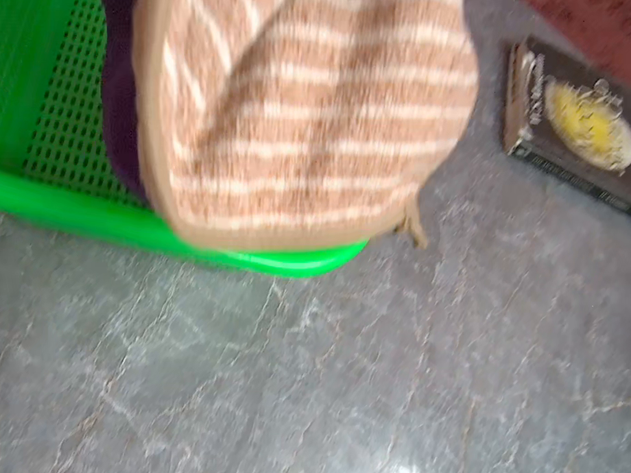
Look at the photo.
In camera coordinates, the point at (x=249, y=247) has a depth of 178 mm.
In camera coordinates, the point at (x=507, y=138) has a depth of 532 mm.
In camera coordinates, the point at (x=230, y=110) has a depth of 162 mm.
